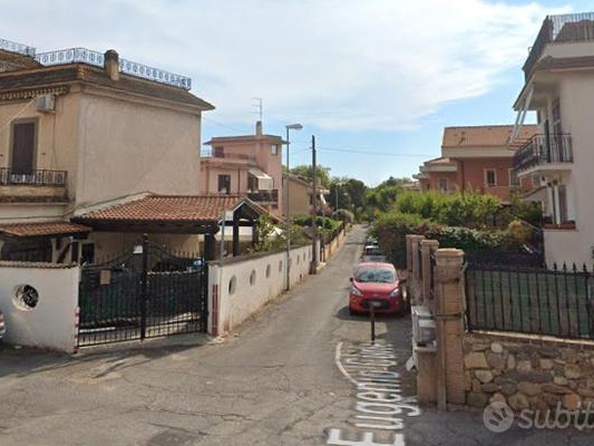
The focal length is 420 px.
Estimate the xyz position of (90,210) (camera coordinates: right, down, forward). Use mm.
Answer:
(-7973, -493, 16436)

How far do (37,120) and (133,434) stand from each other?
50.5ft

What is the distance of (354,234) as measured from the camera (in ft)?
203

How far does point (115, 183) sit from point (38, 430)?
1331 centimetres

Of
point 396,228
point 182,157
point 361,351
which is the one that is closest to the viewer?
point 361,351

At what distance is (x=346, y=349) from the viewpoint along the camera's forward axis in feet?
32.0

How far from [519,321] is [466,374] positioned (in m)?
1.17

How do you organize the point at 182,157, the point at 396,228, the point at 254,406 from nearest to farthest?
1. the point at 254,406
2. the point at 182,157
3. the point at 396,228

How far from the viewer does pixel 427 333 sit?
6749 millimetres

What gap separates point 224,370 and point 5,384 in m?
3.82

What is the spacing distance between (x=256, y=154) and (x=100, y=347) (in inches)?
1497

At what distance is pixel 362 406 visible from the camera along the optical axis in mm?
6463

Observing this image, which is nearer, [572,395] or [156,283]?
[572,395]

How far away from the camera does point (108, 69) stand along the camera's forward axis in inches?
713

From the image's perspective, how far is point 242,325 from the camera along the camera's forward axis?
41.2ft

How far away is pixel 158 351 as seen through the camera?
9610 millimetres

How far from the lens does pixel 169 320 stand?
36.5 ft

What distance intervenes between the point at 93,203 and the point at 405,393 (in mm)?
14146

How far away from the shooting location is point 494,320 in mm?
6521

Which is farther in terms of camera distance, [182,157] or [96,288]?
[182,157]

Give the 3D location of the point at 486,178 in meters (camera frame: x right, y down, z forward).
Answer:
(15.68, -3.64, 34.68)

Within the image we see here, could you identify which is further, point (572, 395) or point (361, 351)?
point (361, 351)

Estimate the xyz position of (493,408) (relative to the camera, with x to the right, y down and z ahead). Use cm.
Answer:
(288, 272, 612)
